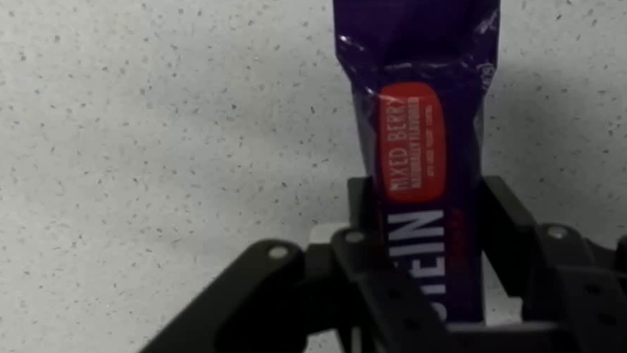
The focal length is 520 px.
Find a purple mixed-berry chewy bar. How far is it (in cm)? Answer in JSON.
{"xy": [416, 27], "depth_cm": 14.3}
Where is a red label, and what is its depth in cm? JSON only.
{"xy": [410, 116], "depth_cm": 14.7}
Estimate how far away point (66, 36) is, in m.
0.24
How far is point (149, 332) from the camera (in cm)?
31.8
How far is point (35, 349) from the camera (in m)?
0.33
